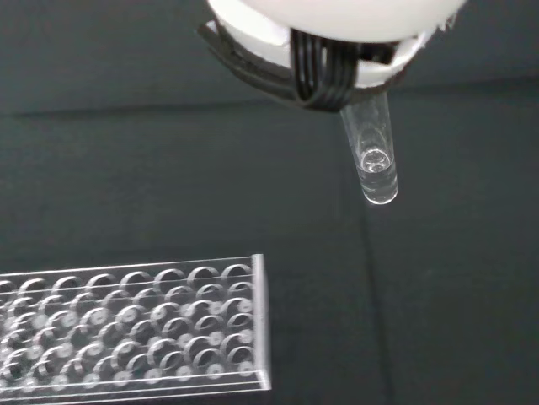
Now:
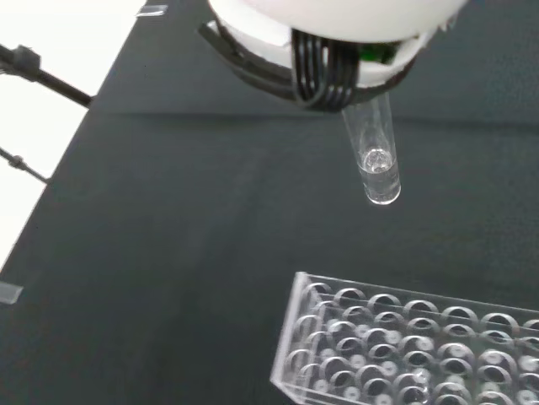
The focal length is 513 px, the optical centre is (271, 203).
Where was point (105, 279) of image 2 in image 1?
out of view
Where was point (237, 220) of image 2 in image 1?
out of view
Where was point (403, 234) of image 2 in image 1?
[55, 222]
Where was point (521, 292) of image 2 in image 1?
[156, 252]
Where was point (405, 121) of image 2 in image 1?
[56, 114]
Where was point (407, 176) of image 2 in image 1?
[58, 167]
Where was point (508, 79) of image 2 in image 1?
[146, 68]
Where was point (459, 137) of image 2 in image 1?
[105, 124]
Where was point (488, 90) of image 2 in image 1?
[129, 79]
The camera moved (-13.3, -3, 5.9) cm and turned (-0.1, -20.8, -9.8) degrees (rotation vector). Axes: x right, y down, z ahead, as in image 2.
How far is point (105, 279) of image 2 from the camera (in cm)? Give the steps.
Same point in image 1: out of view, so can't triangulate
Depth by eye ≈ 51.8 cm
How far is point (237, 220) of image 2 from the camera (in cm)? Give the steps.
Same point in image 1: out of view, so can't triangulate
Depth by eye ≈ 51.0 cm
